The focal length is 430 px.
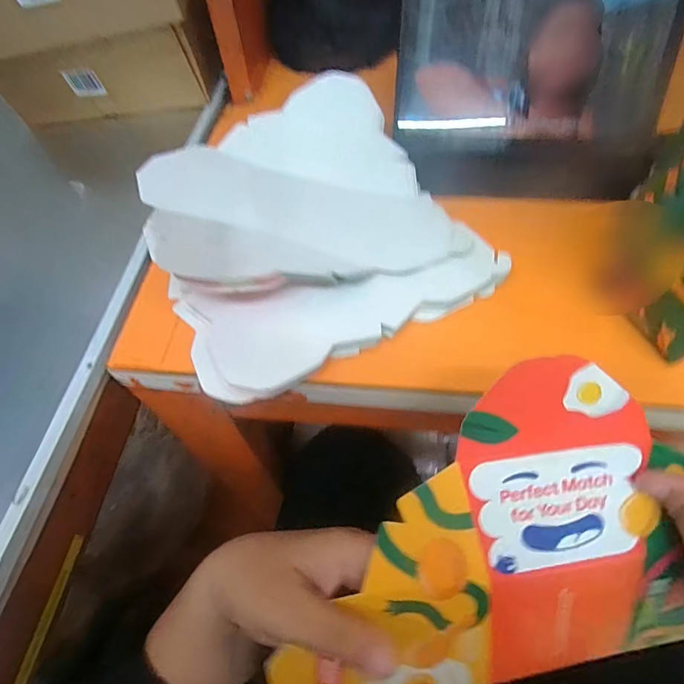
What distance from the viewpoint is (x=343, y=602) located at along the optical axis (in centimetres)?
21.4

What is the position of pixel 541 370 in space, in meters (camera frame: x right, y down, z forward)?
(0.100, 0.014, 0.214)

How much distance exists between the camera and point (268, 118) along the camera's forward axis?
0.442 metres

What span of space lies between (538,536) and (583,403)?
0.240 feet

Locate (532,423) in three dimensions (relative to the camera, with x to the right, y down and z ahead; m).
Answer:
(0.098, 0.042, 0.218)

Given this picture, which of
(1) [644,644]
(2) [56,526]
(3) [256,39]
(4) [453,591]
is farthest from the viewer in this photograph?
(3) [256,39]

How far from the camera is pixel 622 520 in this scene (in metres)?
0.224

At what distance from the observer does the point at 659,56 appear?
39.9 centimetres

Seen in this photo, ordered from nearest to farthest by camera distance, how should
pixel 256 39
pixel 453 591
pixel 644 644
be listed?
pixel 453 591, pixel 644 644, pixel 256 39

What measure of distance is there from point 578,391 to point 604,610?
13.2cm

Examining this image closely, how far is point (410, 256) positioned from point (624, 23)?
29.4cm

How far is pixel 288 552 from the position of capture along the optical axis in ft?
0.747

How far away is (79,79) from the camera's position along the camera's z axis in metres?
0.494

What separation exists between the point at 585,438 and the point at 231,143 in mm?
410

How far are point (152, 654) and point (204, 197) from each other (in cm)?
34.5

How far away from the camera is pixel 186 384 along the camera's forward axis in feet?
1.108

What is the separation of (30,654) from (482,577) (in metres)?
0.313

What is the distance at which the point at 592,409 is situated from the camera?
0.214m

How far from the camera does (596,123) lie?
429mm

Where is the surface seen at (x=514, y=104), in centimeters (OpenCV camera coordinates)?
(17.3, -23.9, 42.9)

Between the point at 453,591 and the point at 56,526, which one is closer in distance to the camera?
the point at 453,591

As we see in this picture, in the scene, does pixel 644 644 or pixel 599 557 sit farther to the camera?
pixel 644 644

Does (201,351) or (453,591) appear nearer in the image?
(453,591)
